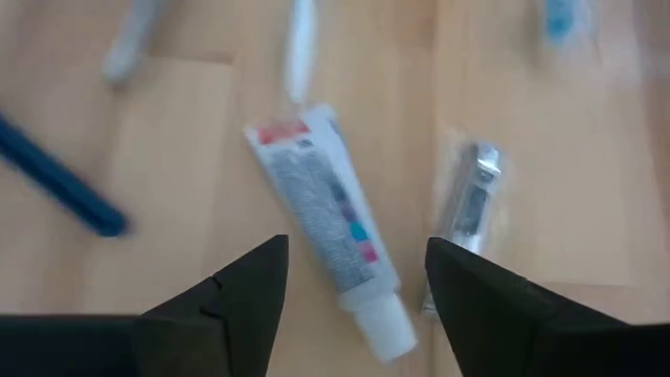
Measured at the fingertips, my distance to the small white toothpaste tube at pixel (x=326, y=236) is 2cm.
